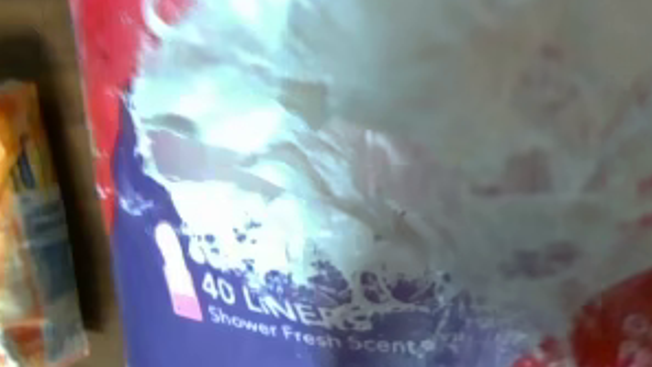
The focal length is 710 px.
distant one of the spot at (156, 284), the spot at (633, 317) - the spot at (156, 284)
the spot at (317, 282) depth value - 0.098 metres
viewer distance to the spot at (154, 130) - 0.104 metres
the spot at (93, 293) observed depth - 0.211 metres
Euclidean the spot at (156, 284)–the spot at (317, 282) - 0.029 metres
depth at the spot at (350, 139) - 0.090 metres
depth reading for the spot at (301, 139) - 0.093 metres
